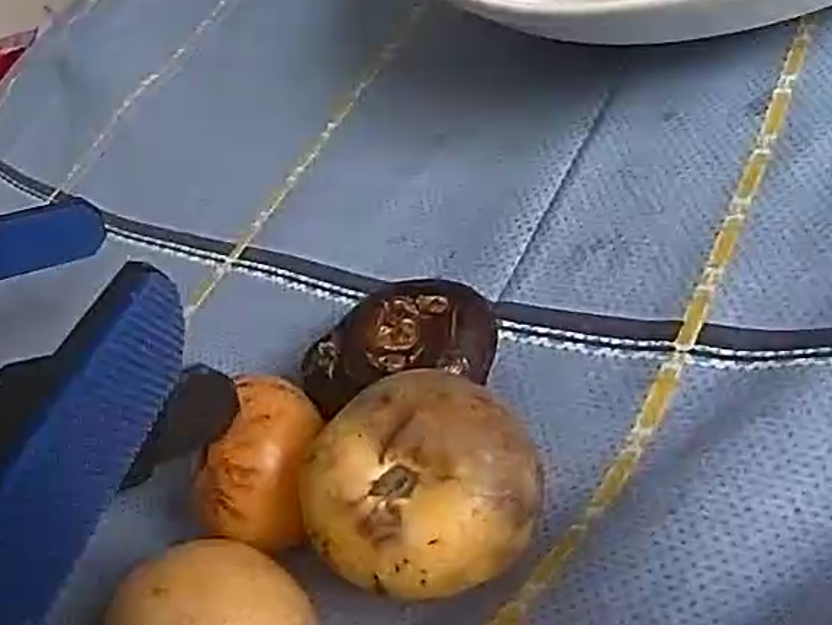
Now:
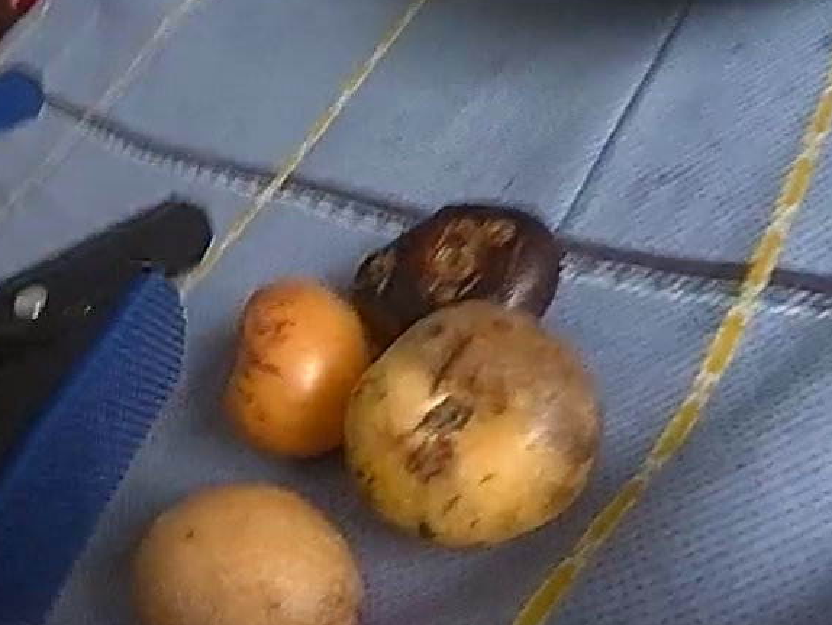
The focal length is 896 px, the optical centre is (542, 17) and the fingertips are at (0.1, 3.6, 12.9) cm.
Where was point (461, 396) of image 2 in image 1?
[407, 464]
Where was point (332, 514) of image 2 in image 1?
[291, 567]
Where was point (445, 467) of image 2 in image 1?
[395, 532]
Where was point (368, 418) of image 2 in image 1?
[321, 484]
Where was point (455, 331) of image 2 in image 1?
[401, 400]
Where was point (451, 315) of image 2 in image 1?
[397, 383]
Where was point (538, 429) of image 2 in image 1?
[482, 495]
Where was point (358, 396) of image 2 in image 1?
[311, 462]
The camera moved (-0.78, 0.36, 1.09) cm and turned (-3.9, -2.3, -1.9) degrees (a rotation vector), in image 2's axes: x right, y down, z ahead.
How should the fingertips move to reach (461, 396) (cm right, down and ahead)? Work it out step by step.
Match in image 1: (407, 464)
Lens distortion: too large to triangulate
Estimated depth ≈ 13.8 cm
Right of the camera ≈ -1.3 cm
Down from the camera ≈ 6.2 cm
From the fingertips = (right, down, depth) − fingertips = (-1.3, 6.2, 13.8) − (0.1, 3.6, 12.9) = (-1.4, 2.6, 0.9) cm
If I closed now, would that point be between the fingertips? no
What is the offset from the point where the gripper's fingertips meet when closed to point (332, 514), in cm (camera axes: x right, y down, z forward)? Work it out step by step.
Match in image 1: (291, 567)
Lens distortion: too large to triangulate
Estimated depth ≈ 16.5 cm
Right of the camera ≈ -4.4 cm
Down from the camera ≈ 10.5 cm
From the fingertips = (right, down, depth) − fingertips = (-4.4, 10.5, 16.5) − (0.1, 3.6, 12.9) = (-4.5, 6.9, 3.6) cm
If I closed now, would that point be between the fingertips? no
